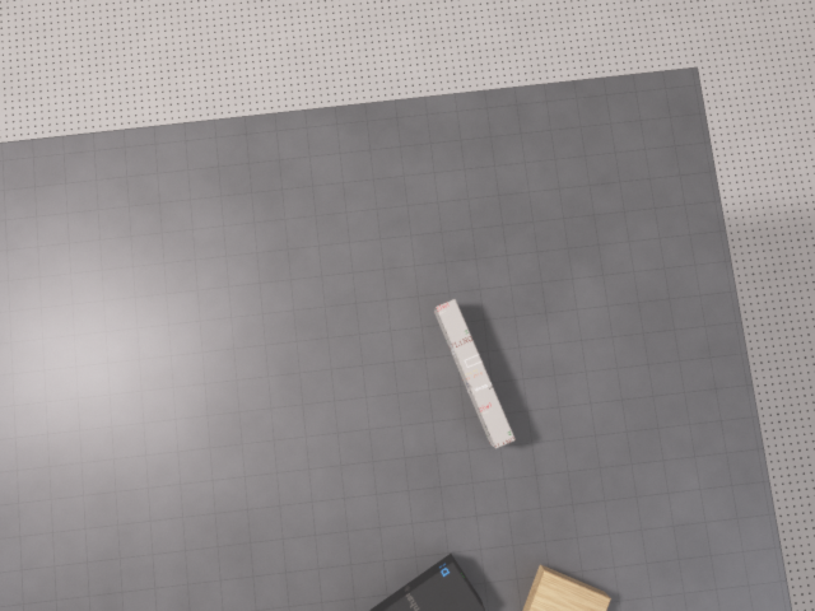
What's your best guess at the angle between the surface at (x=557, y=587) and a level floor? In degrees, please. 0
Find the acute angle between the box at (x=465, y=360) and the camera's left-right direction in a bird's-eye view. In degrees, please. 67
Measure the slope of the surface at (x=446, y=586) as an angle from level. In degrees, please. 0
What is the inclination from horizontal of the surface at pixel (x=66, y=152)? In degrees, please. 0
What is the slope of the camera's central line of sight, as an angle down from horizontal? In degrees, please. 83
